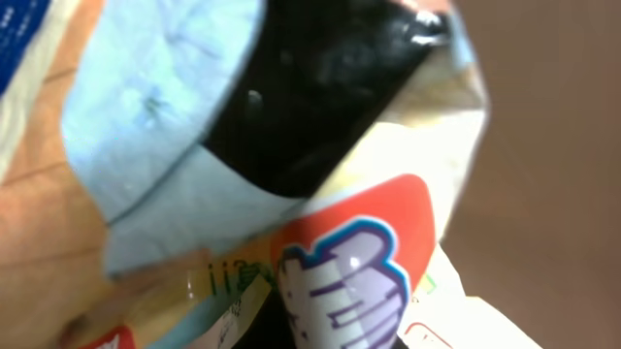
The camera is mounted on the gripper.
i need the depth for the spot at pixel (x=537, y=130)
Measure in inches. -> 24.3 in
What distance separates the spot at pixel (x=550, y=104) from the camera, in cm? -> 56.7 cm
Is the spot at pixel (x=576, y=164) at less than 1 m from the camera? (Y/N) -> Y
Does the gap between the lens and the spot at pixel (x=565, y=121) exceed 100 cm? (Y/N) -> N
